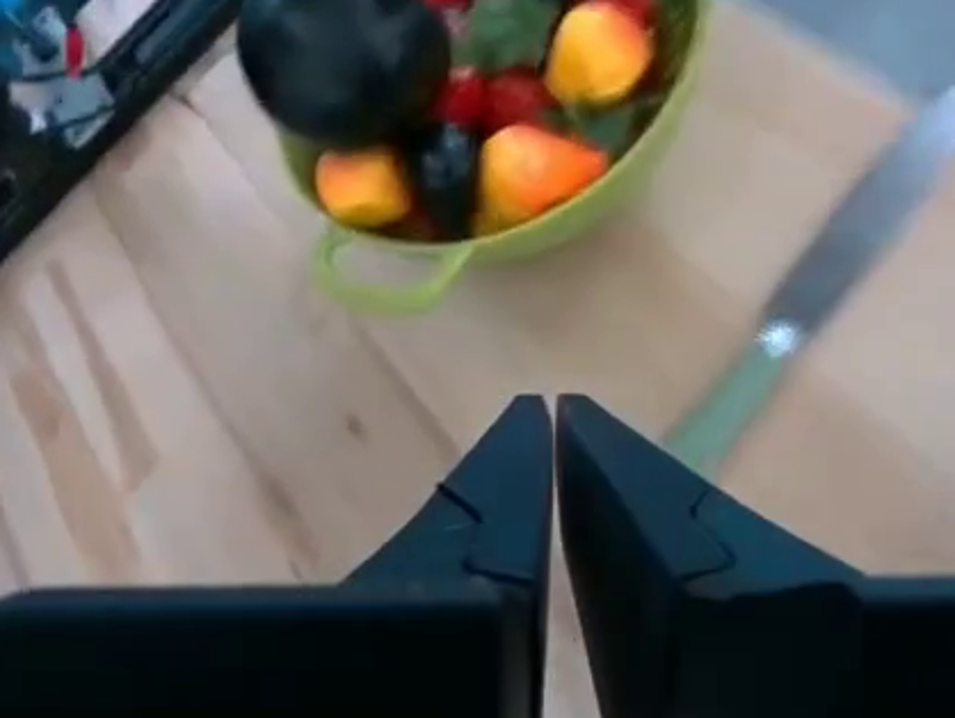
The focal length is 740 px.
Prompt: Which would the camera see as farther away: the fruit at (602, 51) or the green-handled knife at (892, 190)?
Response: The green-handled knife is the more distant one.

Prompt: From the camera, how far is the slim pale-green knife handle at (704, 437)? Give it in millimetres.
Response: The slim pale-green knife handle at (704, 437) sits about 233 millimetres away.

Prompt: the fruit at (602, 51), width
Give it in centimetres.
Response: I'd say 2.8 centimetres.

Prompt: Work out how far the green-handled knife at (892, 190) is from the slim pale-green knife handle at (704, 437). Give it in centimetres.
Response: They're about 10.1 centimetres apart.

